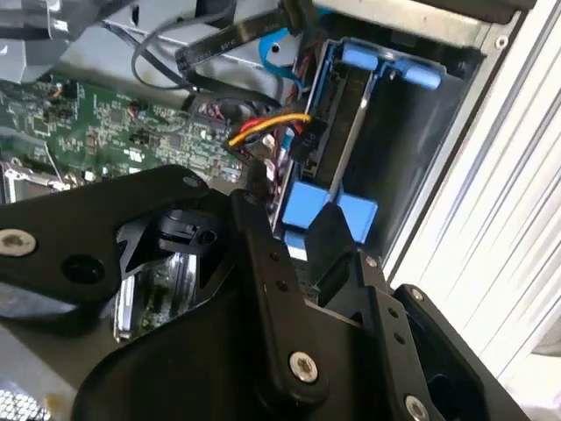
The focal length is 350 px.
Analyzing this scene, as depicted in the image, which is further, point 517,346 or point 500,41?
point 517,346

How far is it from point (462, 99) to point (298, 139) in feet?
0.258

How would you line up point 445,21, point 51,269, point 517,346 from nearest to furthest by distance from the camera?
point 51,269
point 445,21
point 517,346

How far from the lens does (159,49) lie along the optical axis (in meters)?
0.308

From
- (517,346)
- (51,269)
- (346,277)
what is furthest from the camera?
(517,346)

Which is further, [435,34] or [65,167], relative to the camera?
[65,167]

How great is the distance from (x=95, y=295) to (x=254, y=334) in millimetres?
31

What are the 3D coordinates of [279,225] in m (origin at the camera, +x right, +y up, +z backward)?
(0.000, -0.009, -0.206)

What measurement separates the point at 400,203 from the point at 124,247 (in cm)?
16.4

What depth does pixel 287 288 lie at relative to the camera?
0.266 ft

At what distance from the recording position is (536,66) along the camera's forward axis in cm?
30.3

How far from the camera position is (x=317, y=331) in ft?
0.268

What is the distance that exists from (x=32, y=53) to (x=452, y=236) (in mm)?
408

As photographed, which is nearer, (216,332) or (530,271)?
(216,332)

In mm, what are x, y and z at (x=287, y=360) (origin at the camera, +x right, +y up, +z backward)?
(1, -27, -63)

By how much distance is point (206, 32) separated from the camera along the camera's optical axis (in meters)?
0.216

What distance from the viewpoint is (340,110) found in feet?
0.585

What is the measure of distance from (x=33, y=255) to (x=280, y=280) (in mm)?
50

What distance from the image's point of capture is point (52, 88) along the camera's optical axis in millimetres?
317

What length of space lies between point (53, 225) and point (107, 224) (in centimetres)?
1.1

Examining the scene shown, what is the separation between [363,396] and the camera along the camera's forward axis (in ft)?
0.233

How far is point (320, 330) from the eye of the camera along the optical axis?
82mm

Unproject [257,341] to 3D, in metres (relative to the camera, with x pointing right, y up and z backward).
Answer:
(-0.004, -0.026, -0.068)
